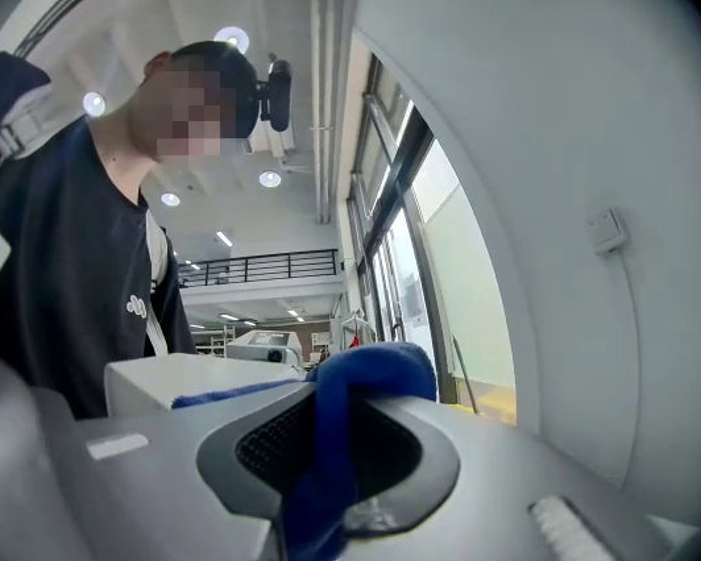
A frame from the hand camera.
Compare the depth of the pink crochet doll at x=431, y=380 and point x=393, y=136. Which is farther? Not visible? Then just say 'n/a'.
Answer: n/a
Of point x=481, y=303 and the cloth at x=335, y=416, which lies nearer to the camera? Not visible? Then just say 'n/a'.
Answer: The cloth at x=335, y=416, I think.
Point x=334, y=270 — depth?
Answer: Around 4.85 m.
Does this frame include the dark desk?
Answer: no
